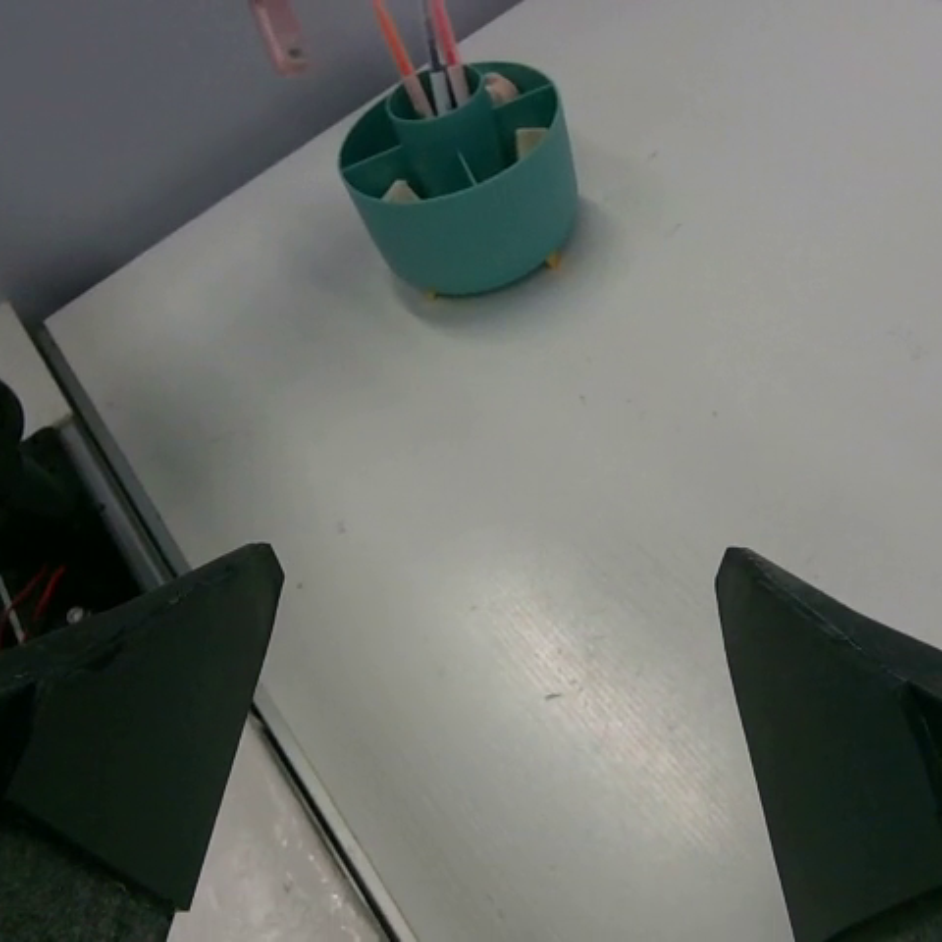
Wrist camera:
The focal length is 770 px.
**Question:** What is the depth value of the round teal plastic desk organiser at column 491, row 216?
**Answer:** 461 millimetres.

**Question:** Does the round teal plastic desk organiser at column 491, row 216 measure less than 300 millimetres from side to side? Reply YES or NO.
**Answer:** YES.

